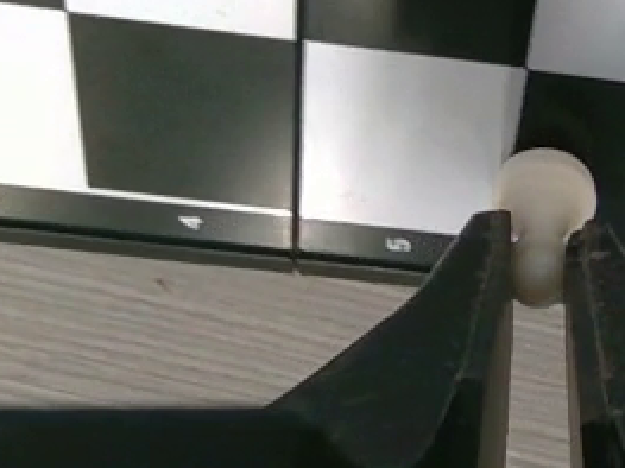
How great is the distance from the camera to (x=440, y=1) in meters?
0.139

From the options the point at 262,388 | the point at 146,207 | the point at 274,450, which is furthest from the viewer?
the point at 262,388

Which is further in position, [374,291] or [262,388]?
[262,388]

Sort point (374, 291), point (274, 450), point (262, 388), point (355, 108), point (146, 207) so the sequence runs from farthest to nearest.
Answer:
point (262, 388) → point (374, 291) → point (146, 207) → point (355, 108) → point (274, 450)

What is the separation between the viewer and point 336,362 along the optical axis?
0.095 m

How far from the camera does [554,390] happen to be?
0.210 m

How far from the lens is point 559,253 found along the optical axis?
5.62 inches

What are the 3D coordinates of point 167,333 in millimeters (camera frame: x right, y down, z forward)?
(-27, 19, 216)

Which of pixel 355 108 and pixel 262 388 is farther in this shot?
pixel 262 388

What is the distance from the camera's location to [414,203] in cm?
16.3

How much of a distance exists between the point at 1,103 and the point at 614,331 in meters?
0.105

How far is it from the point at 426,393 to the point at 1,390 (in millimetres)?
166

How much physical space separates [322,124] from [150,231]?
0.036 m

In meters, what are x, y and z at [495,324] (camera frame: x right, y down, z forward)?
(0.018, 0.009, 0.102)

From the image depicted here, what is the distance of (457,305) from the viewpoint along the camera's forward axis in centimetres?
10.5

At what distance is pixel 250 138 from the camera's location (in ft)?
0.527

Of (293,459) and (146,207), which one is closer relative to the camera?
(293,459)

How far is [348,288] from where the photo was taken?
200 millimetres

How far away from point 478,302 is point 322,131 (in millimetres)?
58

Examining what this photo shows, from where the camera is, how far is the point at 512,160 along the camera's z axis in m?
0.152

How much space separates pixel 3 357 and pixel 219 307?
4.7 cm

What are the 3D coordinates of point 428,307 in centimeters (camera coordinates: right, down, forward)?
(1.2, 0.7, 10.5)
